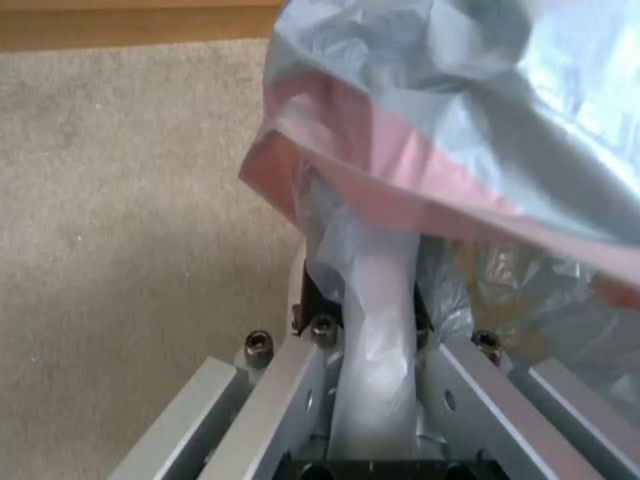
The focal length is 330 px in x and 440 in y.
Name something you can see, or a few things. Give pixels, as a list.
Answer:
- garbage bag (427, 100)

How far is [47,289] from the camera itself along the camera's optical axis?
32.9cm

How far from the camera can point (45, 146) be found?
35.8 cm

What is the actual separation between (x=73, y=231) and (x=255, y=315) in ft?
0.663

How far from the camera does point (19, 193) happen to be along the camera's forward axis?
34.1cm

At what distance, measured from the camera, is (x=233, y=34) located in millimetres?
447

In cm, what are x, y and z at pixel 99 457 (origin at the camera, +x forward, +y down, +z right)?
(30.7, 15.6, -20.7)

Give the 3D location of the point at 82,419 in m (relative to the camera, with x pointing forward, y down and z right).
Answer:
(0.312, 0.130, -0.226)

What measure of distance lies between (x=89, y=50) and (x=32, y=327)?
0.805 feet

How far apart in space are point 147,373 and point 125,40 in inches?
11.71

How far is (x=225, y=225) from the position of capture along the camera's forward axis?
0.394 m

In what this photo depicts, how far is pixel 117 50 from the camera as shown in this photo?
1.323 feet

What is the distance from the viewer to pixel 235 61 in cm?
44.9

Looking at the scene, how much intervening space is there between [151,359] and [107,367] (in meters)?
0.039

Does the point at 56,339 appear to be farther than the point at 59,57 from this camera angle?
No

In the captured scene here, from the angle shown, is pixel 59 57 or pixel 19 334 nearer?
pixel 19 334

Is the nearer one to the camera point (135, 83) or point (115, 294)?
point (115, 294)

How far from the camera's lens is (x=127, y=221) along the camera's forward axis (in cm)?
36.4
